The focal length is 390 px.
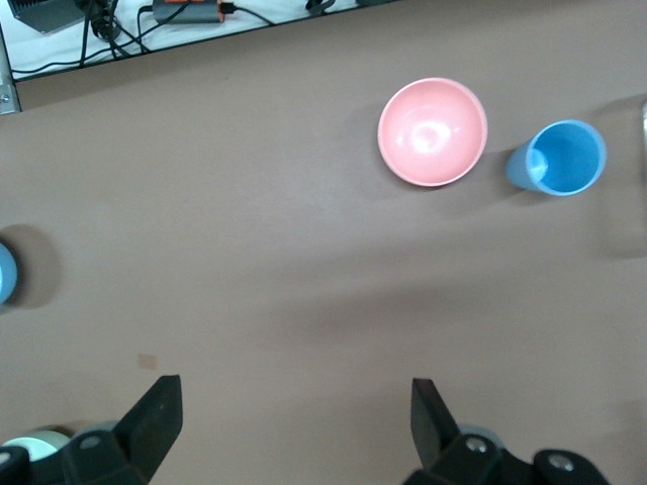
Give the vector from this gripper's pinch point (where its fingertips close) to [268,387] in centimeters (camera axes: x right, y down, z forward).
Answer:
(-7.8, 16.2, 43.8)

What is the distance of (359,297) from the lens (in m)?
0.579

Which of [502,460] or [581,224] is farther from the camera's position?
[581,224]

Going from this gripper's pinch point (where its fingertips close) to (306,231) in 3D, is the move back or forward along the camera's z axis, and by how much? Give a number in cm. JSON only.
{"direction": "forward", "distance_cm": 41.4}

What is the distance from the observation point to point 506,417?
576 millimetres

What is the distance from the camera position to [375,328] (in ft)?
1.906

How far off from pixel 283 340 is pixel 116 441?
1.620 feet

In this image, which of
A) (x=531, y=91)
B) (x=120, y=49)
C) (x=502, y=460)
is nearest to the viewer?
(x=502, y=460)

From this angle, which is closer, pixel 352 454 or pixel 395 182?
pixel 395 182

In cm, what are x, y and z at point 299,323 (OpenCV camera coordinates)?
(-4.0, 12.0, 58.9)

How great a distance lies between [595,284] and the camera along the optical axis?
551 mm

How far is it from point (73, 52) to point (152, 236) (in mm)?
301

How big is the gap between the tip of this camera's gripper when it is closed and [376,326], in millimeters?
430

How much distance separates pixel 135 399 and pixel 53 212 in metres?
0.323

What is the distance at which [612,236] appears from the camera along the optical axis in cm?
54.4

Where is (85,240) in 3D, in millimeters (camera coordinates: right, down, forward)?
(-376, -5, 607)

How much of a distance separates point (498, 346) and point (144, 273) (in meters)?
0.545

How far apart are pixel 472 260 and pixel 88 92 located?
0.625 meters

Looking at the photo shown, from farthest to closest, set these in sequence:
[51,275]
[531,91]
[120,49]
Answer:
[51,275], [120,49], [531,91]

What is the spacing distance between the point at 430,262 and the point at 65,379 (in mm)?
608

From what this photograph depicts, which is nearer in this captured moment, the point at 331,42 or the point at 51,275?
the point at 331,42

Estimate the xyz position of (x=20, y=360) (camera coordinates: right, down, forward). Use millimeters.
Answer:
(-498, 189, 631)

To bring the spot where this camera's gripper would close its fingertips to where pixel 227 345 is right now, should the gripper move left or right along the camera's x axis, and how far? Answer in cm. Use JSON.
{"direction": "left", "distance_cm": 14.0}

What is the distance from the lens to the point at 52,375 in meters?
0.629

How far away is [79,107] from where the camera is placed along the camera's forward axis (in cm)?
59.0

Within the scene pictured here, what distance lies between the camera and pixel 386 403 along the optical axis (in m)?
0.589

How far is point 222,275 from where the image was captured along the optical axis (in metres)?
0.593
